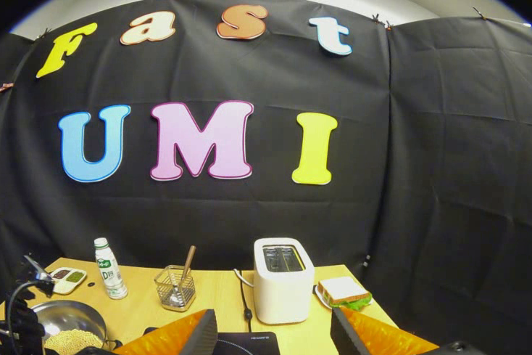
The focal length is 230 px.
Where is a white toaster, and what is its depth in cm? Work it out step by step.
Location: (283, 282)
Endpoints: (254, 280), (313, 280)
Apparent size = 313 - 254 = 59 px
Actual size: about 12.5 cm
Distance from the camera = focal length * actual size / apparent size = 230 * 12.5 / 59 = 48.7 cm
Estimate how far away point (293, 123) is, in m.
0.846
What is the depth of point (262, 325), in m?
0.496
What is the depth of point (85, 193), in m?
0.722
